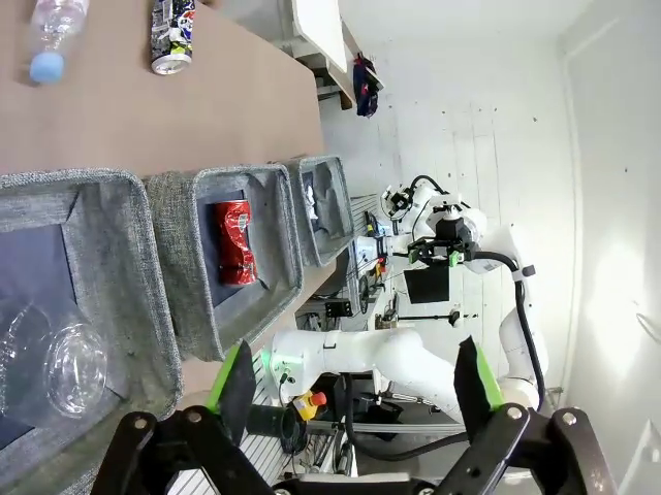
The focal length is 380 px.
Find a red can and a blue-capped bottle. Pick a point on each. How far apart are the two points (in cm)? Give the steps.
Red can: pixel (233, 241), depth ≈ 51.0 cm
Blue-capped bottle: pixel (51, 30), depth ≈ 20.7 cm
Difference in the image plane ≈ 20.0 cm
Depth difference = 51.0 - 20.7 = 30.3 cm
Total distance = √(difference in the image plane² + depth difference²) = √(20.0² + 30.3²) = 36.3 cm
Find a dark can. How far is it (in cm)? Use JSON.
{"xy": [172, 36], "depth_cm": 37.2}
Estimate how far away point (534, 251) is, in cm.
331.2
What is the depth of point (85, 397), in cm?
18.9
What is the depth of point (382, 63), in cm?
323.7
